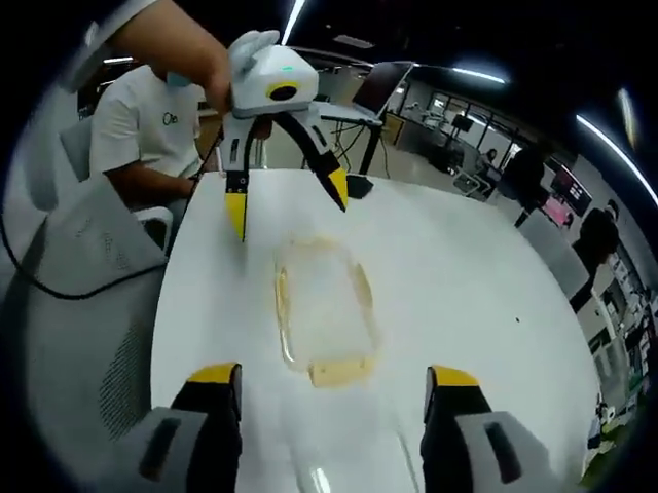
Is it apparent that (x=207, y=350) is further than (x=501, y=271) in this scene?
No

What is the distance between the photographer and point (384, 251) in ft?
1.164

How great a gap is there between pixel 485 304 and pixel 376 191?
36.3cm

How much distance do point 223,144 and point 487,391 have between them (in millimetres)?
444

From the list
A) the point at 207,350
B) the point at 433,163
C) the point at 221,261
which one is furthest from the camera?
the point at 433,163

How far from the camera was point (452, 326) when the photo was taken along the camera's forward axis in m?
0.274

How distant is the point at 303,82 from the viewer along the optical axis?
0.134m

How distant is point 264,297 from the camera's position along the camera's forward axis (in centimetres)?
24.6

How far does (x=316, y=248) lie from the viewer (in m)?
0.323

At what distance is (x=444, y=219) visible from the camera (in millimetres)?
512

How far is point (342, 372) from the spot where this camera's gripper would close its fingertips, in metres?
0.096

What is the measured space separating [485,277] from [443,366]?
26.5 cm

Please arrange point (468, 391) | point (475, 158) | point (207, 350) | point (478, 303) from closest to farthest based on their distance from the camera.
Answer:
1. point (468, 391)
2. point (207, 350)
3. point (478, 303)
4. point (475, 158)

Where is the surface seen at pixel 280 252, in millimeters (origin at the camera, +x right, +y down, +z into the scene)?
(-70, -14, 300)

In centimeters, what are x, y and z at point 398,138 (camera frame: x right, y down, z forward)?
(142.2, -257.9, 381.6)

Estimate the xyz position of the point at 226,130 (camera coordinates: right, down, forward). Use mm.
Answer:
(-102, -130, 169)

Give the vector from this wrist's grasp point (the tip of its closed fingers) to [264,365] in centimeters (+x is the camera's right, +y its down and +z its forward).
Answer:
(-7.6, 4.7, 6.4)

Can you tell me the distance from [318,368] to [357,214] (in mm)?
302

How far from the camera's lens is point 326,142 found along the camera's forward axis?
20.5 centimetres

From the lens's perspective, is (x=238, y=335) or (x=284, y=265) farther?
(x=284, y=265)

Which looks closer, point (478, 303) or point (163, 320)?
point (163, 320)

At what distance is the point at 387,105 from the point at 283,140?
2514 mm

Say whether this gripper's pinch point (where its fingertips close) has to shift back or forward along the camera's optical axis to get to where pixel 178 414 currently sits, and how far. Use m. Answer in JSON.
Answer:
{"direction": "back", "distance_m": 0.076}

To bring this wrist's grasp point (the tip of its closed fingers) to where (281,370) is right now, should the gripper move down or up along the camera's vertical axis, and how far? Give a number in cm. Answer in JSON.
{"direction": "down", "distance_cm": 5.2}

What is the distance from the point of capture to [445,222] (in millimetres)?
501

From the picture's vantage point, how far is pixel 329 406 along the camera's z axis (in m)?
0.176

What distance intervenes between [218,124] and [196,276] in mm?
1430
